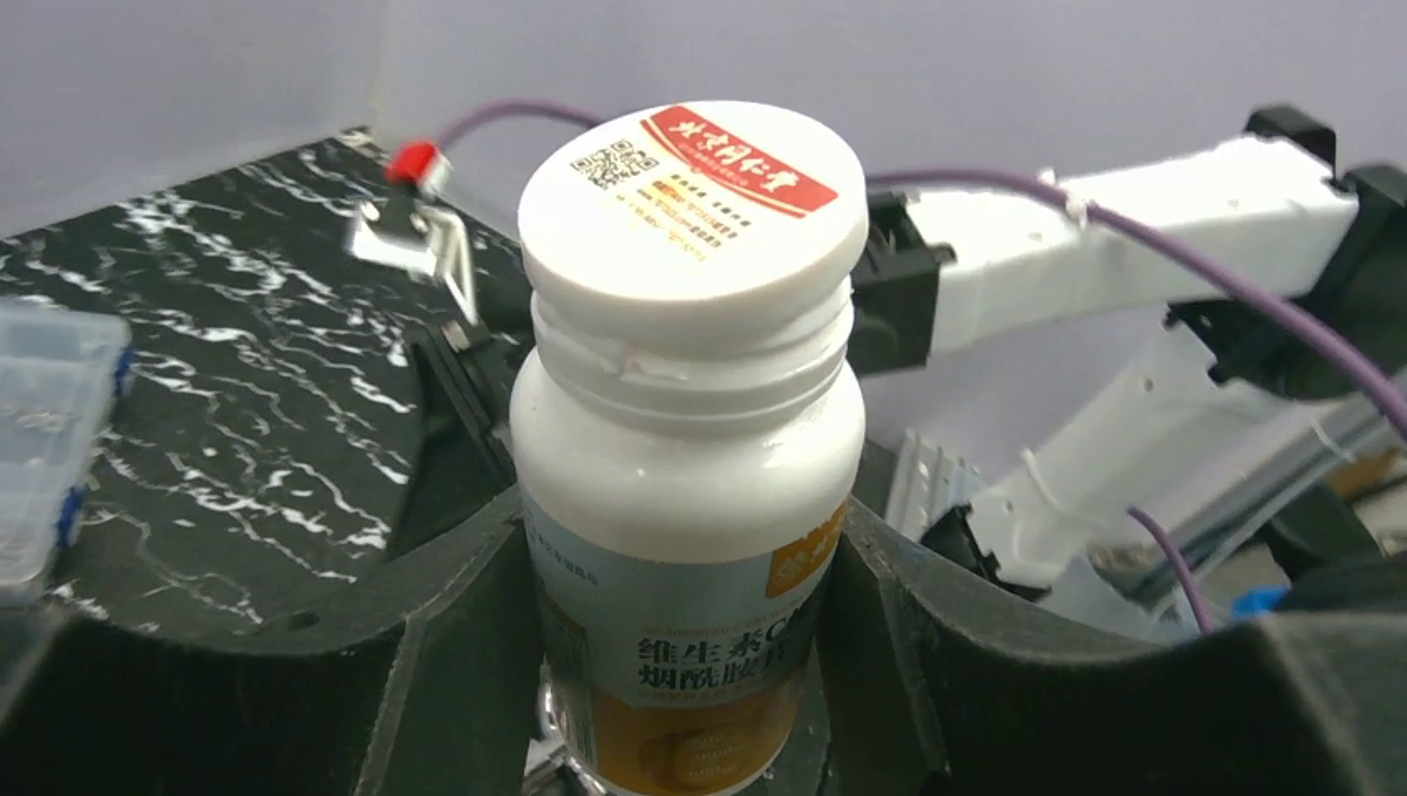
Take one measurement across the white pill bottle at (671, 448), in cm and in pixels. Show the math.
Actual span ≈ 4.5 cm
Edges: (511, 447), (859, 450)
Span in pixels = √((859 − 511)² + (450 − 447)²) = 348 px
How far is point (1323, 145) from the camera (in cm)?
32.8
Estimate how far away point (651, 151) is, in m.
0.084
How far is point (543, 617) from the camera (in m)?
0.114
